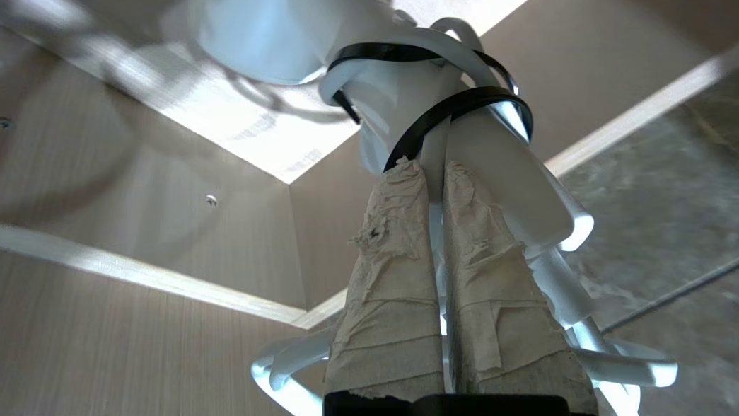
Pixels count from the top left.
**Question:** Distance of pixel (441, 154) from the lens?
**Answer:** 11.5 cm or so.

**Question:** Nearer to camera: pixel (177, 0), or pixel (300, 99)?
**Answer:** Pixel (177, 0).

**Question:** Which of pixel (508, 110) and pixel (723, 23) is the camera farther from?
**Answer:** It's pixel (723, 23).

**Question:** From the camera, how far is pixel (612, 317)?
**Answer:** 31.0 cm.

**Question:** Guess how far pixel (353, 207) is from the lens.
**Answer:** Depth: 33.5 cm.

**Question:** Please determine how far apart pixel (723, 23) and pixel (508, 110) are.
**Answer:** 16.0 cm

